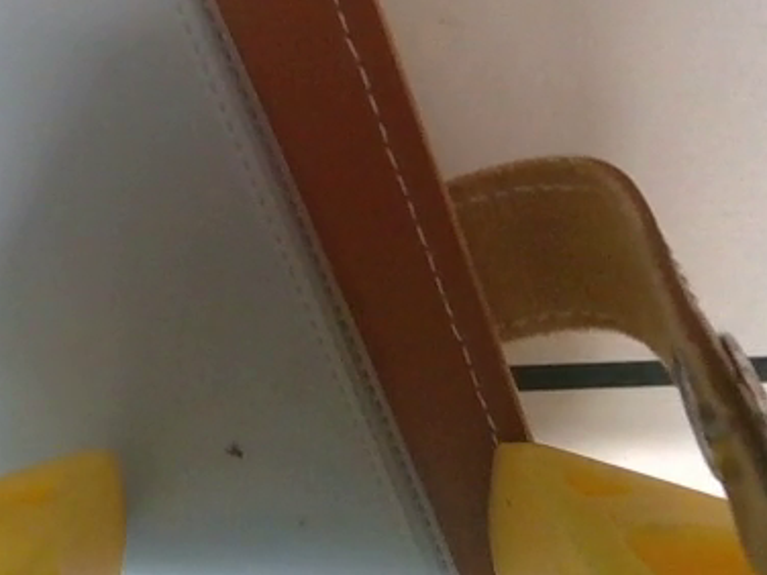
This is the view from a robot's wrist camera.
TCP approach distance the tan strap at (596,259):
0.02 m
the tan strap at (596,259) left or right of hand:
right
